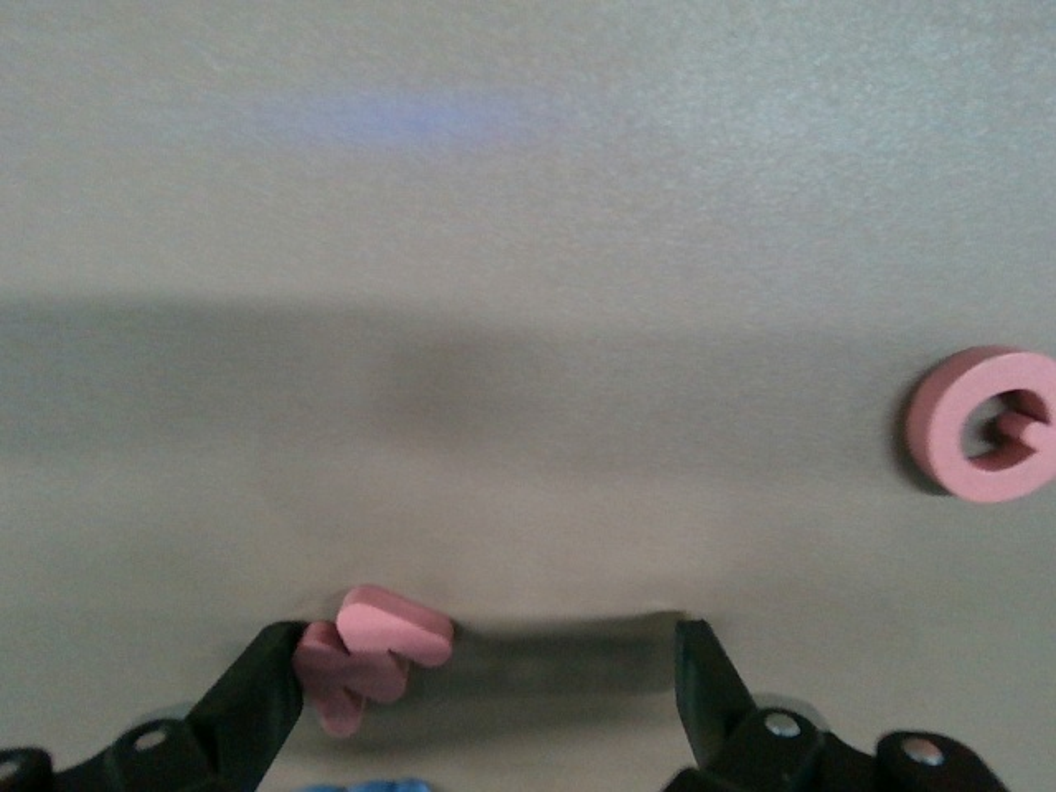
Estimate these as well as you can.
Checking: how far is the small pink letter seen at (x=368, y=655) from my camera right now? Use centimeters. about 13.8 centimeters
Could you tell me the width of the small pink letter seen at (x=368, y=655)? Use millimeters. about 33 millimeters
